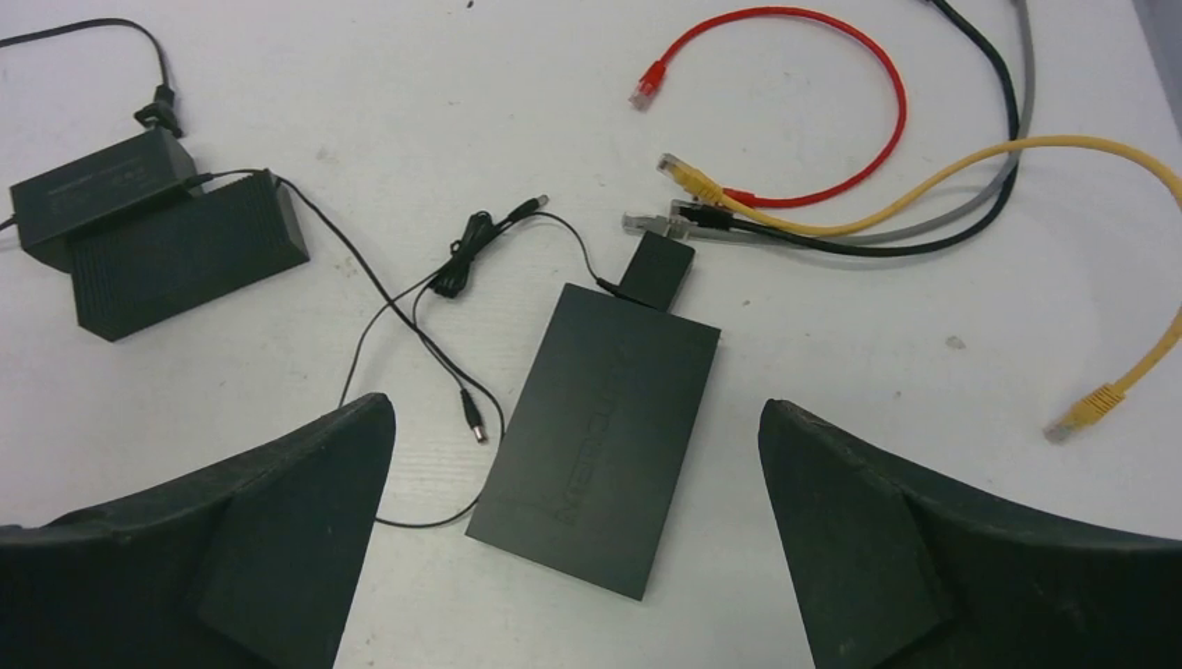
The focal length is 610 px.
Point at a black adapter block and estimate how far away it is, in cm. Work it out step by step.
Position in the image: (166, 261)
Endpoints: (75, 296), (294, 218)
Apparent size = √((294 - 75)² + (296 - 218)²) = 232 px
True size ≈ 14.4 cm
Distance = focal length × true size / apparent size = 610 × 14.4 / 232 = 37.9 cm
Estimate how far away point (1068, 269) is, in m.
0.393
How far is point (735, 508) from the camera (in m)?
0.346
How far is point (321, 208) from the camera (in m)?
0.431
